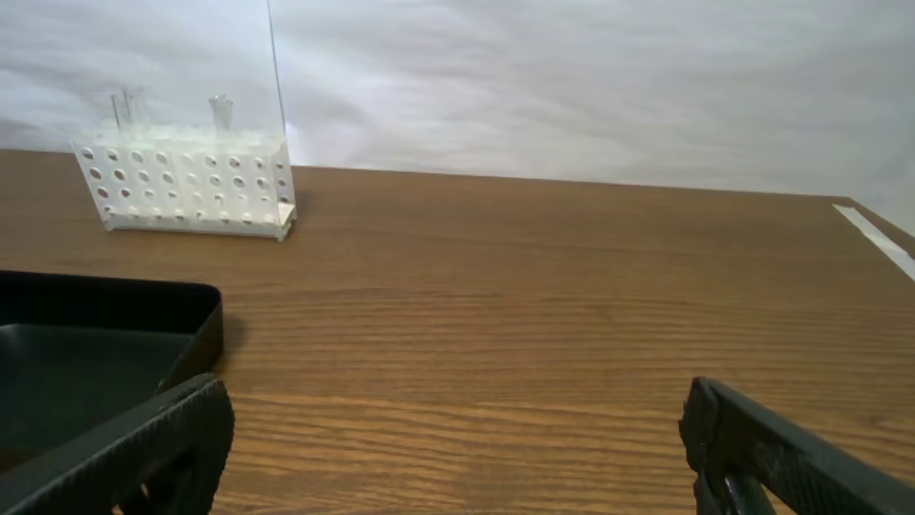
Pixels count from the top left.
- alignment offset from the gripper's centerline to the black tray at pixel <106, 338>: left by 10.1 in / down by 5.3 in
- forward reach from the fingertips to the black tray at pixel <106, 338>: 7.5 in
